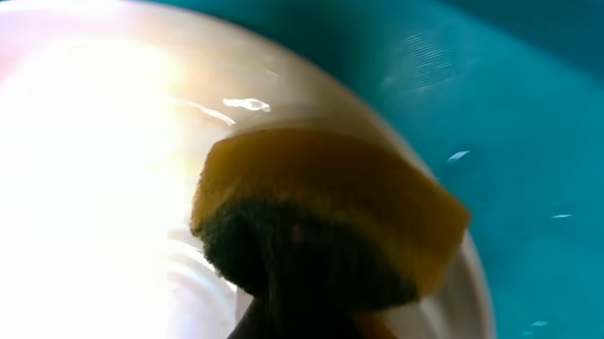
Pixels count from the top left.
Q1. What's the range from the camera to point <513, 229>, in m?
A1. Depth: 0.096 m.

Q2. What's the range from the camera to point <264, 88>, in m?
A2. Depth: 0.087 m.

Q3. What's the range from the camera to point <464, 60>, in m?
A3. Depth: 0.084 m.

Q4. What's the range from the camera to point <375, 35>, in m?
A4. Depth: 0.085 m.

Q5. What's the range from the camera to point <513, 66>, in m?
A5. Depth: 0.083 m.

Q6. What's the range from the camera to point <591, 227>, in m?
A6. Depth: 0.093 m.

